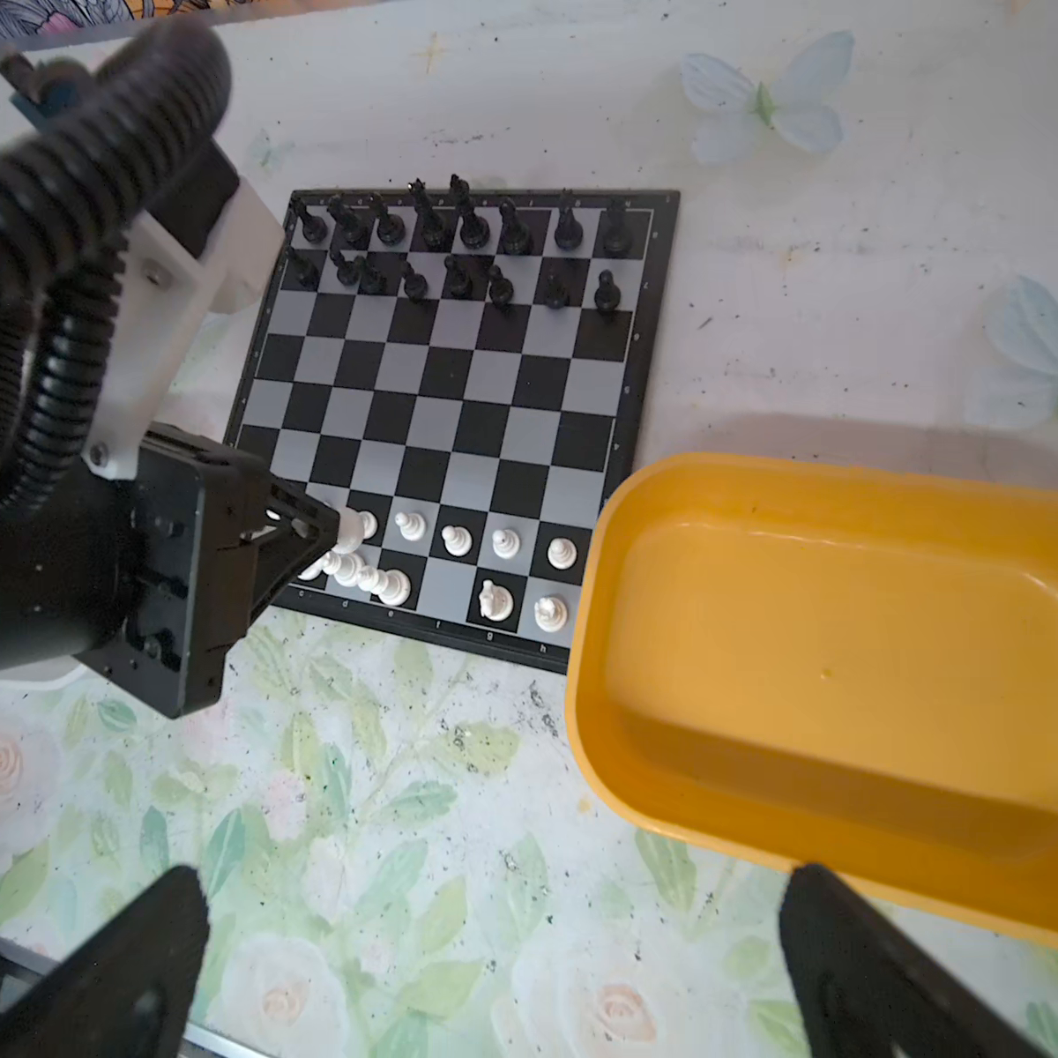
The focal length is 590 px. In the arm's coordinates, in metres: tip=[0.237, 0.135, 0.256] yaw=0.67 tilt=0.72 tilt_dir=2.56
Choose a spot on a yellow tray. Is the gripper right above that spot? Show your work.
Yellow tray: at (907, 681)
Going straight down, the gripper lands at: (597, 762)
Gap right in the image ~ 0.151 m
Gap up in the image ~ 0.034 m
Image right, in the arm's axes = (cos(yaw), sin(yaw)) = (cos(0.67), sin(0.67)) = (0.784, 0.621)
Image up, in the arm's axes = (-sin(yaw), cos(yaw)) = (-0.621, 0.784)
Move = gap right * image right + gap up * image up = 0.151 * (0.784, 0.621) + 0.034 * (-0.621, 0.784) = (0.097, 0.120) m
Goal = tip + move = (0.237, 0.135) + (0.097, 0.120) = (0.334, 0.255) m
Distance to move = sqrt(0.097**2 + 0.120**2) = 0.154 m
Lined up (within 0.02 m)? 0.154 >= 0.02, so no
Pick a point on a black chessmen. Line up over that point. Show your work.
Black chessmen: at (354, 233)
Going straight down, the gripper lands at: (597, 762)
Gap right in the image ~ -0.160 m
Gap up in the image ~ 0.325 m
Image right, in the arm's axes = (cos(yaw), sin(yaw)) = (cos(0.67), sin(0.67)) = (0.784, 0.621)
Image up, in the arm's axes = (-sin(yaw), cos(yaw)) = (-0.621, 0.784)
Move = gap right * image right + gap up * image up = -0.160 * (0.784, 0.621) + 0.325 * (-0.621, 0.784) = (-0.327, 0.155) m
Goal = tip + move = (0.237, 0.135) + (-0.327, 0.155) = (-0.090, 0.290) m
Distance to move = sqrt((-0.327)**2 + 0.155**2) = 0.362 m
Lined up before the move (within 0.02 m)? 0.362 >= 0.02, so no
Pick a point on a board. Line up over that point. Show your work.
Board: at (454, 409)
Going straight down, the gripper lands at: (597, 762)
Gap right in the image ~ -0.087 m
Gap up in the image ~ 0.194 m
Image right, in the arm's axes = (cos(yaw), sin(yaw)) = (cos(0.67), sin(0.67)) = (0.784, 0.621)
Image up, in the arm's axes = (-sin(yaw), cos(yaw)) = (-0.621, 0.784)
Move = gap right * image right + gap up * image up = -0.087 * (0.784, 0.621) + 0.194 * (-0.621, 0.784) = (-0.189, 0.098) m
Goal = tip + move = (0.237, 0.135) + (-0.189, 0.098) = (0.048, 0.233) m
Distance to move = sqrt((-0.189)**2 + 0.098**2) = 0.213 m
Lined up before the move (within 0.02 m)? 0.213 >= 0.02, so no
